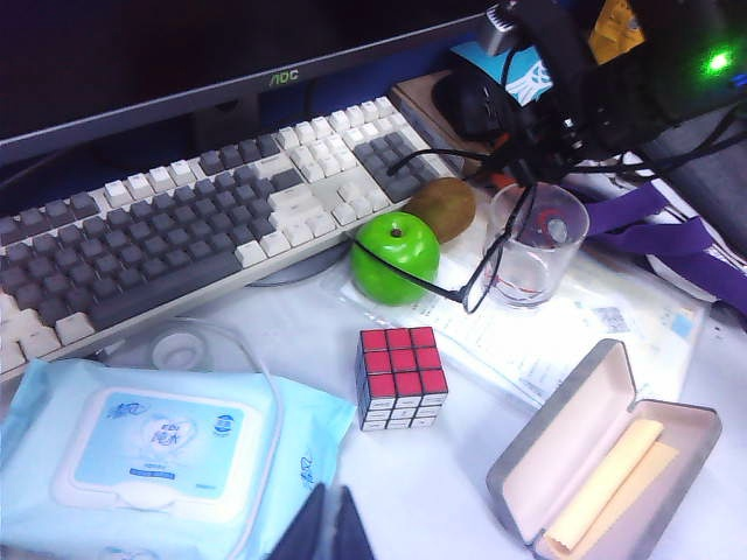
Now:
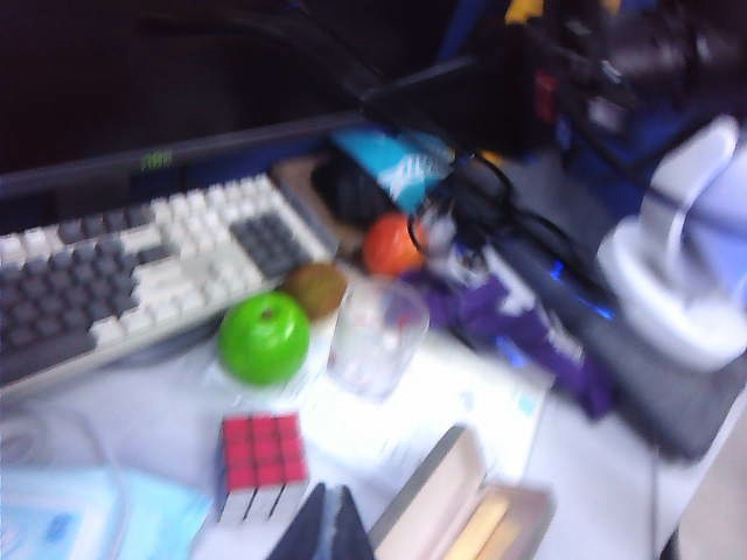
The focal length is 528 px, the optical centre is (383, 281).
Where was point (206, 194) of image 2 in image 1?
[329, 119]
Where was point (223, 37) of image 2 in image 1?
out of view
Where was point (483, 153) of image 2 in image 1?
moved
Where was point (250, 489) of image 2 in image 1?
[390, 398]
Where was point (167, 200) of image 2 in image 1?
[294, 127]
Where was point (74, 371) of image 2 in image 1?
[225, 290]
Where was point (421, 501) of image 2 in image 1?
[566, 416]
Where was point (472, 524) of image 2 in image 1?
[622, 443]
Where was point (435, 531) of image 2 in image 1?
[582, 448]
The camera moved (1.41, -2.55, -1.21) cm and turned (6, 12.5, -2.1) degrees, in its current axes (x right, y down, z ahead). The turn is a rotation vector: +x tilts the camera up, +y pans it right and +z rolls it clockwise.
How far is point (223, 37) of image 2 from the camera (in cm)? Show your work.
Same point in image 1: out of view, so can't triangulate
Depth by eye ≈ 35.2 cm
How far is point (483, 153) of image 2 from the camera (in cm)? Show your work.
Same point in image 1: it moved, so can't triangulate
Depth by eye ≈ 27.2 cm
